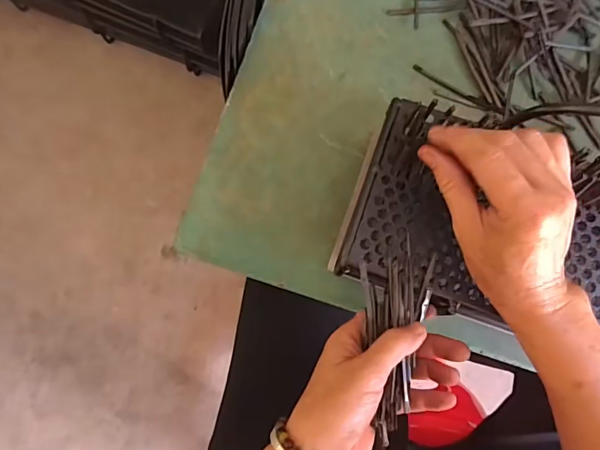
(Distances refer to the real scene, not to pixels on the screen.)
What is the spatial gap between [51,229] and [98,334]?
0.846 feet

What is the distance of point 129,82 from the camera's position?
1100mm

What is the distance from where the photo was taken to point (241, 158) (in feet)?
1.41

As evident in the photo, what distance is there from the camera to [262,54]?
0.45 metres

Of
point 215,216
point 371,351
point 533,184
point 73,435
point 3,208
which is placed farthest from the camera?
point 3,208

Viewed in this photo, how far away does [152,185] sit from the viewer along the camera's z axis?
1050mm

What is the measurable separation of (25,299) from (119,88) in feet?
1.70

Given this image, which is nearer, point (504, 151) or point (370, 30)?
point (504, 151)

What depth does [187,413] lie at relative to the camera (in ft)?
3.18

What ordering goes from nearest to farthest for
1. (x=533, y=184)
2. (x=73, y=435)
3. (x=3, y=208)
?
(x=533, y=184), (x=73, y=435), (x=3, y=208)

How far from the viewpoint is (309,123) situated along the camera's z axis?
17.03 inches

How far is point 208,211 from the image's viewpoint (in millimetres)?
415

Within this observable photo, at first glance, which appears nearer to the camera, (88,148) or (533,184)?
(533,184)

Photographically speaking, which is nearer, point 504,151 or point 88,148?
point 504,151

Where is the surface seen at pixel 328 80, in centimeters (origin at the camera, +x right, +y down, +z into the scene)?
(2.8, -13.8, 44.3)

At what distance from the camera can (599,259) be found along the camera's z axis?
32.8cm

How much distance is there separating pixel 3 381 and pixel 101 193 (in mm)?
461

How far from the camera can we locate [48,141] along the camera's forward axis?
1.08 m

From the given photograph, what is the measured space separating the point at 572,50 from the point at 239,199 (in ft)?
1.19

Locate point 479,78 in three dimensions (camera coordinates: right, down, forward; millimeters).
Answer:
(174, -141, 436)

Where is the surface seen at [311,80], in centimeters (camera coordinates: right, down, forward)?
(1.2, -13.8, 44.3)

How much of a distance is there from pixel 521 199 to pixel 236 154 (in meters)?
0.26

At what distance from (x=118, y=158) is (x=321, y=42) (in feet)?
2.46
